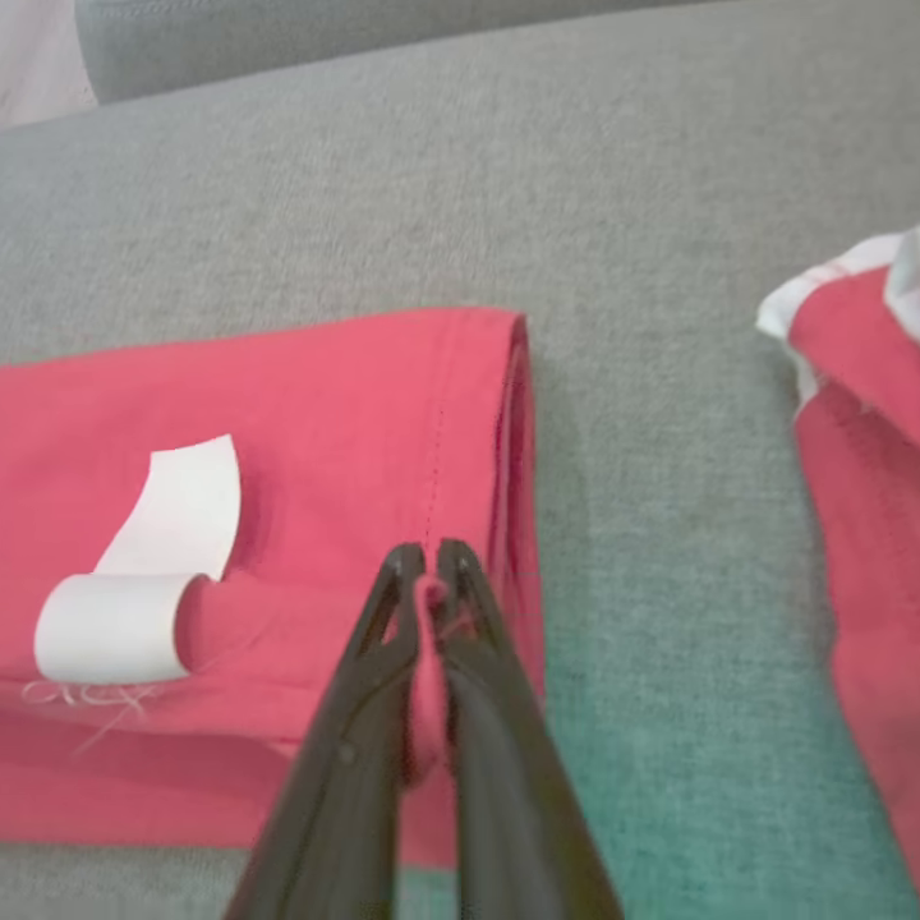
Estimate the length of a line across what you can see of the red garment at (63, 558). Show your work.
True size ≈ 12.6 cm
Endpoints: (44, 364), (91, 842)
Apparent size = √((91 - 44)² + (842 - 364)²) = 480 px
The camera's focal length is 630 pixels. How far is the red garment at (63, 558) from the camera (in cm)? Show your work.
Distance from the camera = focal length · true size / apparent size = 630 · 12.6 / 480 = 16.5 cm
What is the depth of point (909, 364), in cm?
10.4
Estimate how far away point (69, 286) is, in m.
0.21
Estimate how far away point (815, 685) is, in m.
0.12
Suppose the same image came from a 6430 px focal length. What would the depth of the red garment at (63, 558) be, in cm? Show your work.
Distance from the camera = focal length · true size / apparent size = 6430 · 12.6 / 480 = 168.8 cm
